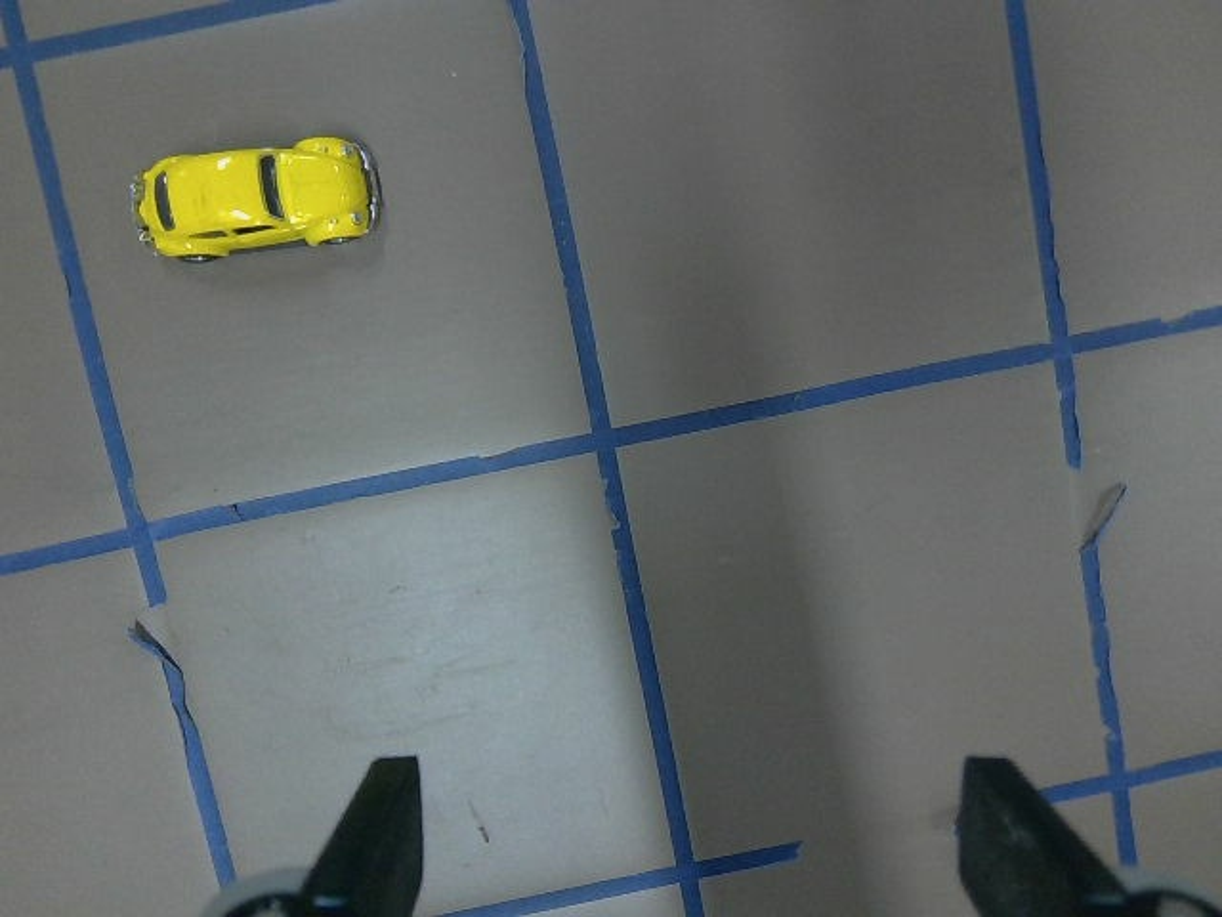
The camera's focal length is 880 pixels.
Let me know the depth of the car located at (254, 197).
16.1 in
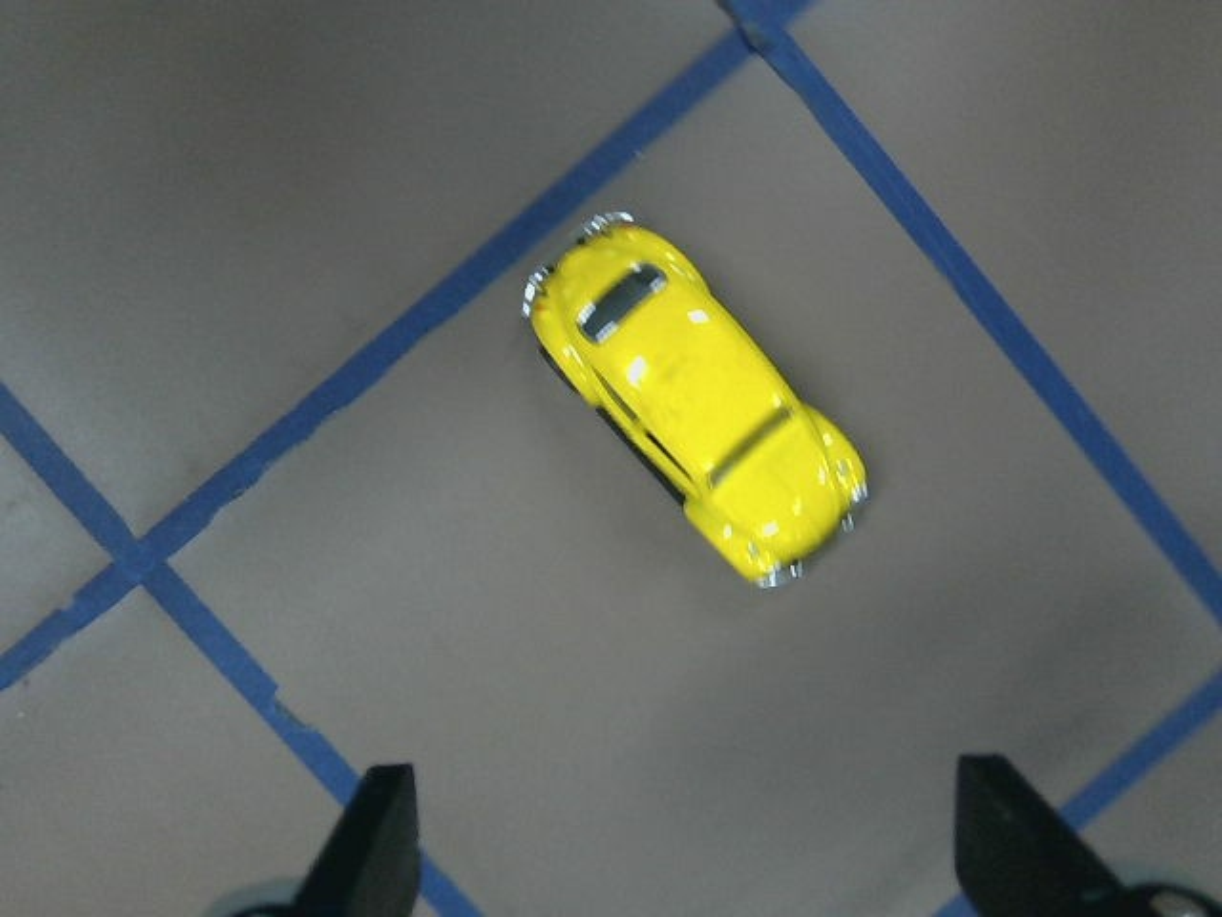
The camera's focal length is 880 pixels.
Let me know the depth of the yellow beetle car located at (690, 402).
9.1 in
